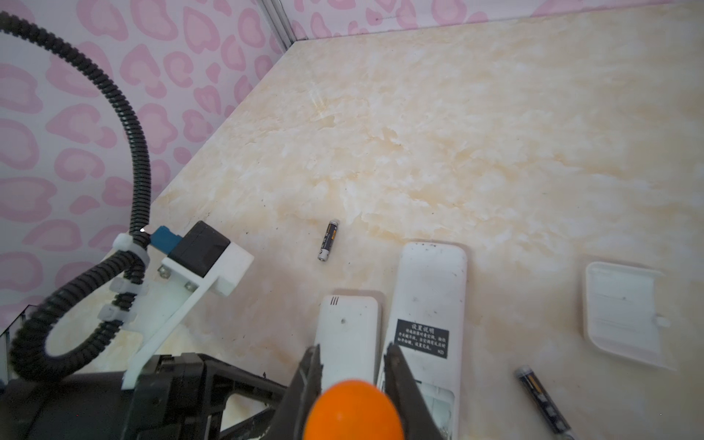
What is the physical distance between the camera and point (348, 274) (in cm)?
24.4

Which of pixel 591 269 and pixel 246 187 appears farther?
pixel 246 187

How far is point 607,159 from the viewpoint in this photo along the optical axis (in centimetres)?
21.0

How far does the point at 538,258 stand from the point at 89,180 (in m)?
0.673

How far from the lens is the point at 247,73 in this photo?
60.1 cm

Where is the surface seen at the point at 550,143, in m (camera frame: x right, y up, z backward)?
(0.193, 0.070, -0.236)

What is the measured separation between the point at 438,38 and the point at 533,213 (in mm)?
316

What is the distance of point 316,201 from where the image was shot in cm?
30.8

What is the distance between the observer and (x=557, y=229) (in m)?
0.197

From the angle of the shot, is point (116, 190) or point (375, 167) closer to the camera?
point (375, 167)

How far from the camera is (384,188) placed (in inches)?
11.03

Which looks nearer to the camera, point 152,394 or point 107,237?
point 152,394

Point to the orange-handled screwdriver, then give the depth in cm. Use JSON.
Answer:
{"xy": [354, 411], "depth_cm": 6.0}

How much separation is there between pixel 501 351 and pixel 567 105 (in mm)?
240

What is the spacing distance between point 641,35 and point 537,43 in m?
0.090

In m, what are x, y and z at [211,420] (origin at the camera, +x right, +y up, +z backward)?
(-0.074, -0.100, -0.131)

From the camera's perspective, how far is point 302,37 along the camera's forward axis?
24.39 inches

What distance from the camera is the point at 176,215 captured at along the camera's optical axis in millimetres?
405
